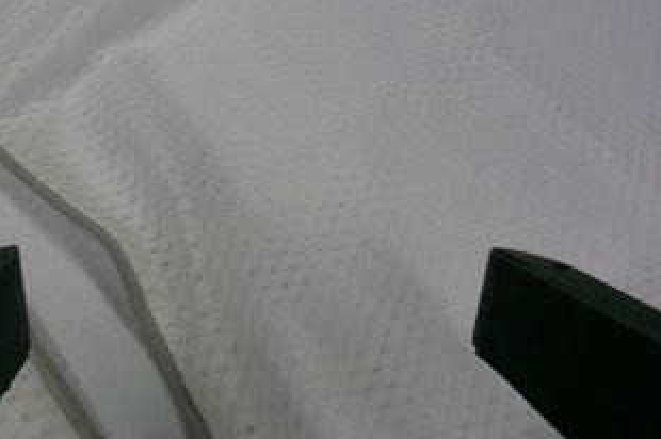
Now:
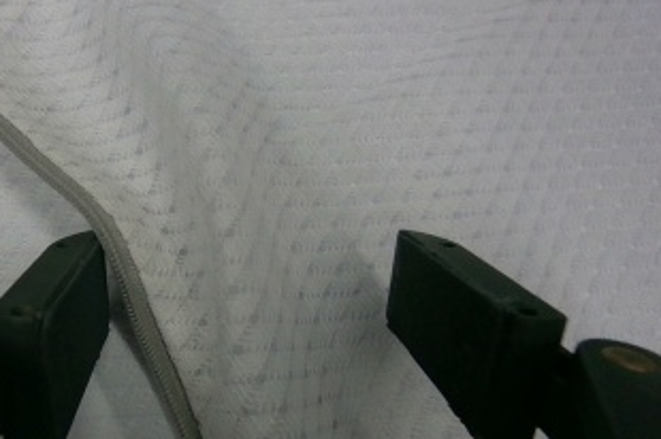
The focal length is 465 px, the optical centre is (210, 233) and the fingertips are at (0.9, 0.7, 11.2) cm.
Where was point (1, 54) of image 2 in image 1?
[36, 143]
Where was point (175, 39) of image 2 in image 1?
[154, 128]
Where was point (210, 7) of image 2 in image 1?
[176, 107]
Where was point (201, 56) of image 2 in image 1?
[171, 138]
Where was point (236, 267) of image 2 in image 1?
[200, 266]
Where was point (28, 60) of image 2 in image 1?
[54, 146]
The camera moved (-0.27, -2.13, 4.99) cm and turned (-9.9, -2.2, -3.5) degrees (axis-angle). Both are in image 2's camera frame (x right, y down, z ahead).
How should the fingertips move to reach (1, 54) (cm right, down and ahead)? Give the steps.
Same point in image 1: (36, 143)
Lens distortion: small
Without the rotation = (36, 143) rotated by (9.9, 2.2, 3.5) degrees = (56, 47)
Disparity in x = 56 - 1 = 55 px
Pixels from centre = 56 - 210 = -154 px
Depth = (focal length · move right - pixels from centre · move ahead) / disparity = (465 · (-0.27) - (-154) · 4.99) / 55 = (-125.55 - (-768.46)) / 55 = 642.91 / 55 = 11.7 cm
Right of the camera = (x - centre x) · depth / focal length = (1 - 210) · 11.7 / 465 = -5.3 cm
Down from the camera = (y - centre y) · depth / focal length = (54 - 233) · 11.7 / 465 = -4.5 cm
Offset = (right, down, depth) - fingertips = (-5.3, -4.5, 11.7) - (0.9, 0.7, 11.2) = (-6.2, -5.2, 0.5) cm
Between the fingers? no
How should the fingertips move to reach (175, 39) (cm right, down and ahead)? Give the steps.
Same point in image 1: (154, 128)
Lens distortion: small
Without the rotation = (154, 128) rotated by (9.9, 2.2, 3.5) degrees = (179, 37)
Disparity in x = 179 - 175 = 4 px, too small to triangulate
Depth ≈ 12.0 cm
Right of the camera = (x - centre x) · depth / focal length = (175 - 210) · 12.0 / 465 = -0.9 cm
Down from the camera = (y - centre y) · depth / focal length = (39 - 233) · 12.0 / 465 = -5.0 cm
Offset = (right, down, depth) - fingertips = (-0.9, -5.0, 12.0) - (0.9, 0.7, 11.2) = (-1.8, -5.7, 0.8) cm
Between the fingers? no
